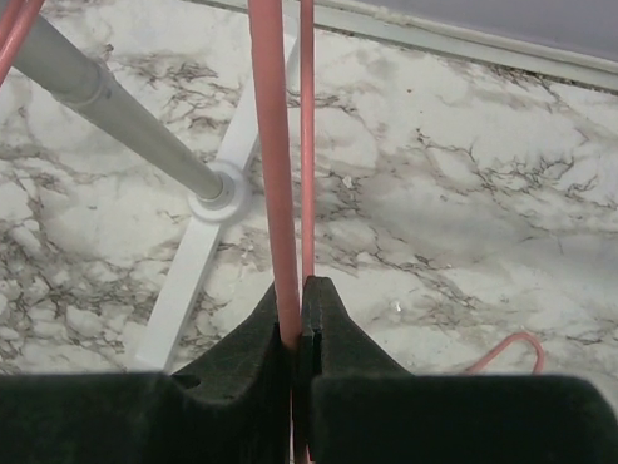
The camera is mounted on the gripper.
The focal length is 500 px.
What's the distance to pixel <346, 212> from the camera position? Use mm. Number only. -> 462
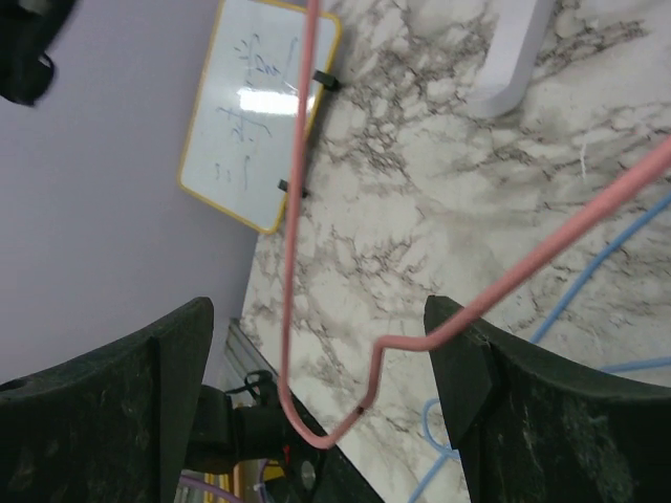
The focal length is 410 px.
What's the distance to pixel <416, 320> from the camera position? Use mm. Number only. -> 356
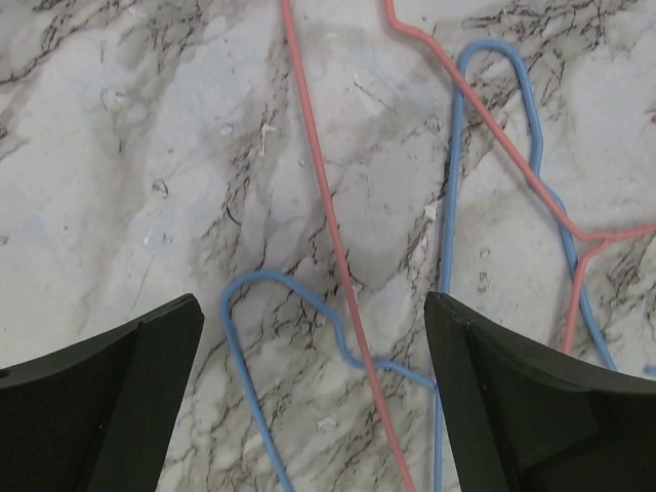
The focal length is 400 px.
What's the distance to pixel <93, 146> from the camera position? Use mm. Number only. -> 184
